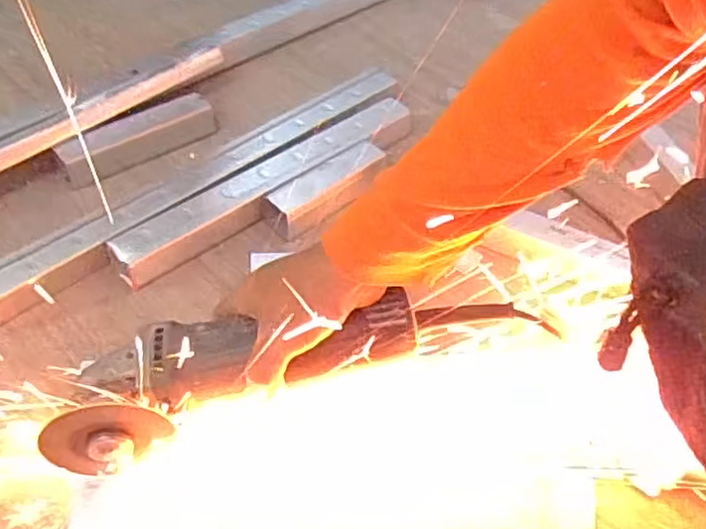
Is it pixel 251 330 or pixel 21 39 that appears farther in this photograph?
pixel 21 39

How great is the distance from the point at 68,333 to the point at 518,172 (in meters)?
0.426

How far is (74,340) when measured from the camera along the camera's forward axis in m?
0.584

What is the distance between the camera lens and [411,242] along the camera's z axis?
1.322 feet

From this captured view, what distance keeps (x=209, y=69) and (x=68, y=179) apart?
0.213m

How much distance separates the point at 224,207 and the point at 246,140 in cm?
10.4

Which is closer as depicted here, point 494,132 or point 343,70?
point 494,132

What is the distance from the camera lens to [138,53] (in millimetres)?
881

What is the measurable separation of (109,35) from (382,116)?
397 mm

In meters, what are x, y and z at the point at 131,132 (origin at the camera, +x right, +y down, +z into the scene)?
(-0.244, -0.146, 0.717)

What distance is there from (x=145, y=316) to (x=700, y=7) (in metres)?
0.500

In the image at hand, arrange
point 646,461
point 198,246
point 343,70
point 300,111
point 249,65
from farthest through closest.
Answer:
1. point 343,70
2. point 249,65
3. point 300,111
4. point 198,246
5. point 646,461

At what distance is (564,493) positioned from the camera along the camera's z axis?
523 millimetres

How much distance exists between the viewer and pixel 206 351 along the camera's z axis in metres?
0.452

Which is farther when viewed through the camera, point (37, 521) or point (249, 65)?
point (249, 65)

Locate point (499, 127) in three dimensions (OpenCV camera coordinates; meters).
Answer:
(0.084, -0.078, 0.369)

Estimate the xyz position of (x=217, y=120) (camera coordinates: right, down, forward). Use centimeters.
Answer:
(-15.9, -17.0, 76.6)

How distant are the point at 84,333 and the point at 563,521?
0.433 meters

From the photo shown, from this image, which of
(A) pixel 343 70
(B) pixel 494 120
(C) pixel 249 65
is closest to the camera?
(B) pixel 494 120

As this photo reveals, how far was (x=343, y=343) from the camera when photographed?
17.98 inches

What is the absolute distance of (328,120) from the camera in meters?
0.743

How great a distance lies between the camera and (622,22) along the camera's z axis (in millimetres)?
321

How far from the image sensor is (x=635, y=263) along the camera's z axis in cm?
28.3
